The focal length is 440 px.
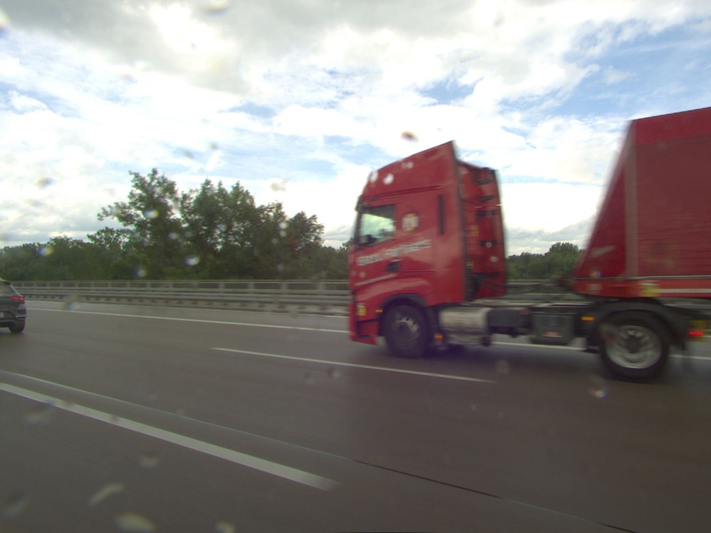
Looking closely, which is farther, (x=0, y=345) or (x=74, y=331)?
(x=74, y=331)

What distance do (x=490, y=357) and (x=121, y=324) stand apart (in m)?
12.3

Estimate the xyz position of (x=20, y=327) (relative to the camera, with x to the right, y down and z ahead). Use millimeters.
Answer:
(-8529, 1502, 11701)

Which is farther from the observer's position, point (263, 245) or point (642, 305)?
point (263, 245)

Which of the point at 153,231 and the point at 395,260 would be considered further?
the point at 153,231

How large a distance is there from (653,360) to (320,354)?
18.7ft

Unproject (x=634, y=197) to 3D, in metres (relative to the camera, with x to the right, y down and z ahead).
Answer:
(4.15, -0.99, 6.25)

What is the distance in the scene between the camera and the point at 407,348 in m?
9.38

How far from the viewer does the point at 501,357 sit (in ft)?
26.8

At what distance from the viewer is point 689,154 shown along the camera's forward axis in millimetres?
5695

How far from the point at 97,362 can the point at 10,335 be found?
5719mm

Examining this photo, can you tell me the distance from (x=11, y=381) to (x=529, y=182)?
32.0 feet

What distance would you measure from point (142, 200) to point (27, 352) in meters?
39.4

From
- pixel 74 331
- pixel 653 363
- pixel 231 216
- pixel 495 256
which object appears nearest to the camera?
pixel 653 363

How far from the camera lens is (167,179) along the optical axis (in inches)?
1788

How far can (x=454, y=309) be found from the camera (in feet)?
27.8

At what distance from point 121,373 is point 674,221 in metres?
8.50

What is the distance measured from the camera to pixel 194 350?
30.5 ft

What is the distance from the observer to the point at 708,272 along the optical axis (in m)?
5.55

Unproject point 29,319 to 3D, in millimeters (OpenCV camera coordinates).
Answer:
(-8439, 1319, 11900)

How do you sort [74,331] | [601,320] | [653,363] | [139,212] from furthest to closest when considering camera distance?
[139,212], [74,331], [601,320], [653,363]

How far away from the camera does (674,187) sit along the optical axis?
578cm

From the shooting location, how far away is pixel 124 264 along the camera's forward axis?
5251cm
